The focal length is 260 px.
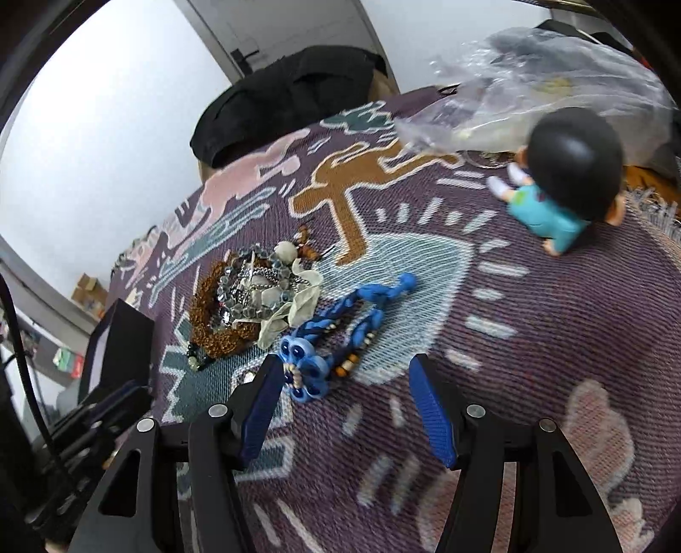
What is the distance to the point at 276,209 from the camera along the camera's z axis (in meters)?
0.267

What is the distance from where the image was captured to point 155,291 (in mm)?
307

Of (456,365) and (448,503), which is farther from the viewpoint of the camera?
(456,365)

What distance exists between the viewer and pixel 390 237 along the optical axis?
181 mm

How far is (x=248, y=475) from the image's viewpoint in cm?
12.2

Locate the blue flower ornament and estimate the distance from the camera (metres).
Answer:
(308,370), 0.131 metres

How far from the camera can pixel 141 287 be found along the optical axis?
34.9 cm

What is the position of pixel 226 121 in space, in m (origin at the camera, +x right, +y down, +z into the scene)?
(-0.267, -0.387, 0.455)

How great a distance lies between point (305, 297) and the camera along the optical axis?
0.173 metres

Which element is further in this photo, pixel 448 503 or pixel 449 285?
pixel 449 285

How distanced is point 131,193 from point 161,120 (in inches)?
22.27

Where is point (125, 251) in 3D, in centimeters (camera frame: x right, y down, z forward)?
(-169.4, -32.4, 148.2)

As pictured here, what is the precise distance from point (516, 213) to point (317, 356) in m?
0.152

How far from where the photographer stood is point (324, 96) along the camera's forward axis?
43.0 cm

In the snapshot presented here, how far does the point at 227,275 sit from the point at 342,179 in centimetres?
14.9

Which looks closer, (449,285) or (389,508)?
(389,508)

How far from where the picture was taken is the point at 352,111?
0.337 metres
